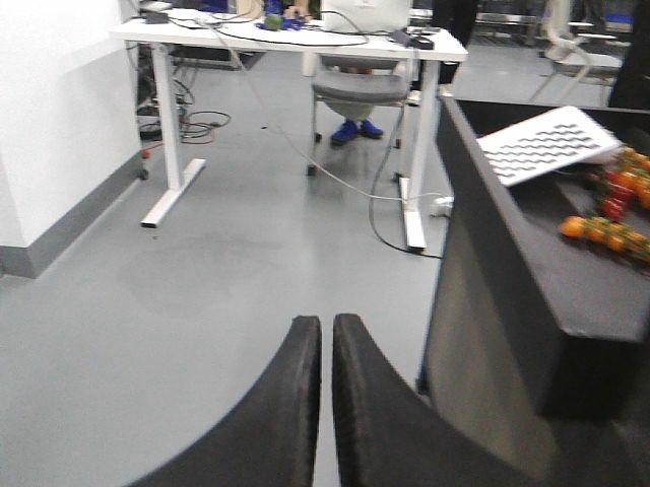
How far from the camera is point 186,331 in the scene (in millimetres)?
1512

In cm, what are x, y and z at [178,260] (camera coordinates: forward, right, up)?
(184.4, -52.6, -12.1)

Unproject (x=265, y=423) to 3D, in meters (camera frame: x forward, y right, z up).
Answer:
(0.073, -0.008, -0.029)

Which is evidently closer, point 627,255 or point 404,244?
point 627,255

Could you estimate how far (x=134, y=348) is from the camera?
144.1 centimetres

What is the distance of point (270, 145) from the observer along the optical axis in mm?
2937

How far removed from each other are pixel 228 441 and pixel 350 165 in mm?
2700

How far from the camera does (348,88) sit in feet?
7.84

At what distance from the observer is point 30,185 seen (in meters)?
1.66

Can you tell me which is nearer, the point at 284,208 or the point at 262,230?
the point at 262,230

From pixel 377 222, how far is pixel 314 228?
0.29 m

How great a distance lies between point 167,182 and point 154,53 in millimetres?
650

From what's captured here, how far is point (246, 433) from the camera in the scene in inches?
2.77

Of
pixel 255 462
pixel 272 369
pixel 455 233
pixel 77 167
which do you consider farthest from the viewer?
pixel 77 167

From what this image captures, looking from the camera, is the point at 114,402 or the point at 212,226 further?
the point at 212,226

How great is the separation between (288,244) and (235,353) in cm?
63.0

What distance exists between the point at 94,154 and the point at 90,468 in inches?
51.03

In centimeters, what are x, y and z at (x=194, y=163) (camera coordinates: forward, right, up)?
(256.0, -64.8, 32.3)

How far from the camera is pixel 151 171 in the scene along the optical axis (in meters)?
2.51

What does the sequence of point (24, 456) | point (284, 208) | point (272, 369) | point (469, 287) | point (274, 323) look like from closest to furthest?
1. point (272, 369)
2. point (469, 287)
3. point (24, 456)
4. point (274, 323)
5. point (284, 208)

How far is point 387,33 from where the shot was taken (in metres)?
1.84

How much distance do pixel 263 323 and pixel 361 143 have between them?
5.719ft

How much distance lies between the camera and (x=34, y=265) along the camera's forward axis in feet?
5.59
